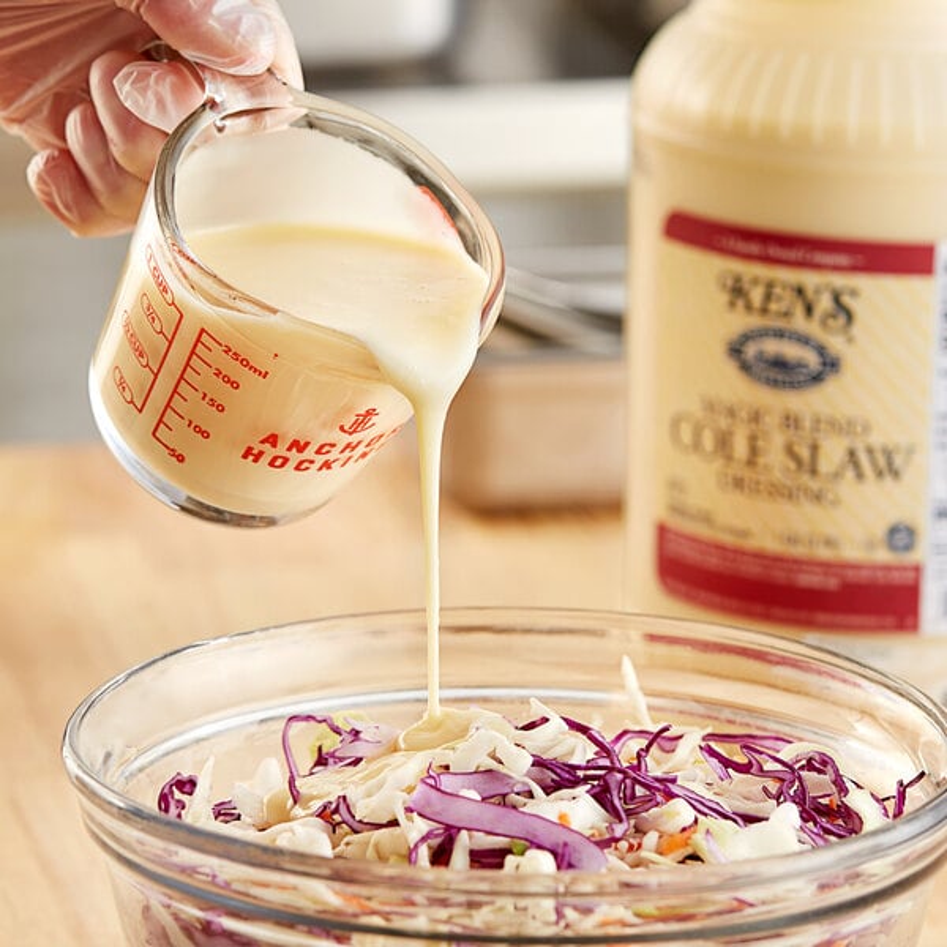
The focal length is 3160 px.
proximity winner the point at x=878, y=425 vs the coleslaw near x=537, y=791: The coleslaw near x=537, y=791.
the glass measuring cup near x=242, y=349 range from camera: 73.3 centimeters.
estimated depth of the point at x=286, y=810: 73.0 centimeters.
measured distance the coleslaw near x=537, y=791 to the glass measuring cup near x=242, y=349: 12.3 centimeters.
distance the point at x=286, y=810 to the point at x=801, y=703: 13.6 centimeters.
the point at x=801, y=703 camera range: 78.2 centimeters.
